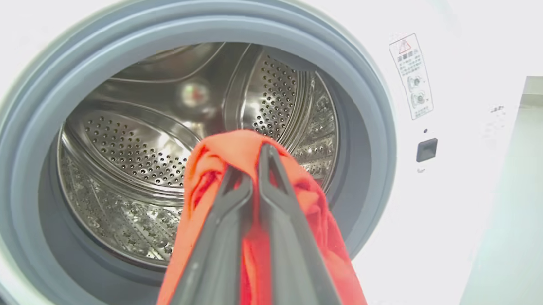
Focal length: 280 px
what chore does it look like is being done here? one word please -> laundry
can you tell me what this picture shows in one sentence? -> a dark gripper is holding a piece of red-orange fabric in front of the open door of a white front-loading washing machine.
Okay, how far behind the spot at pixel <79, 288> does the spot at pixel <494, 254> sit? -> Roughly 454 mm farther from the camera.
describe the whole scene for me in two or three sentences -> two dark gripper fingers hold a bright red-orange cloth at the opening of a white washing machine. behind it is a shiny metal drum full of small holes, with a grey rim around the opening. there's a warning label on the machine's front to the right, and a pale floor at the right edge.
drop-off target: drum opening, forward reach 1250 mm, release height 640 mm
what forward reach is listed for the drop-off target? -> 1250 mm
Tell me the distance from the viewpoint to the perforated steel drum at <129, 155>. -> Looks like 609 mm.
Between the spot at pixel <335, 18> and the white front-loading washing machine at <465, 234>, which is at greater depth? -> I think the white front-loading washing machine at <465, 234>.
